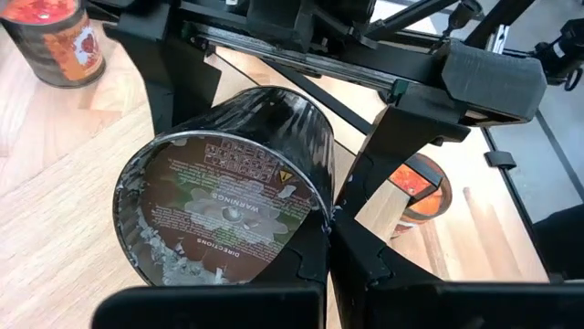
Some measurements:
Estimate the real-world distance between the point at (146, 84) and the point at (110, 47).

Approximately 33.4 centimetres

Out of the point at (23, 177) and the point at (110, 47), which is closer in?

The point at (23, 177)

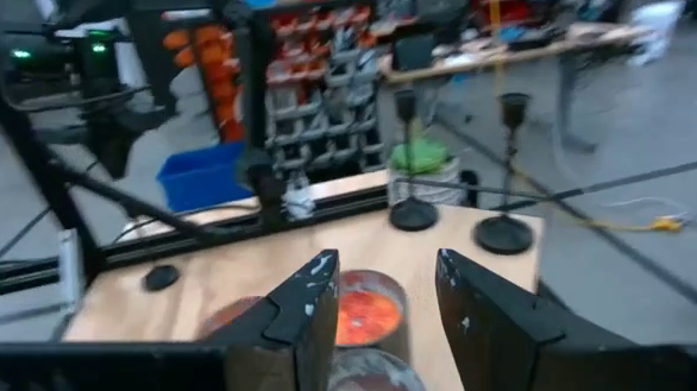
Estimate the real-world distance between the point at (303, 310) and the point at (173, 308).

Approximately 67.1 centimetres

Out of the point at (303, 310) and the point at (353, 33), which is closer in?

The point at (303, 310)

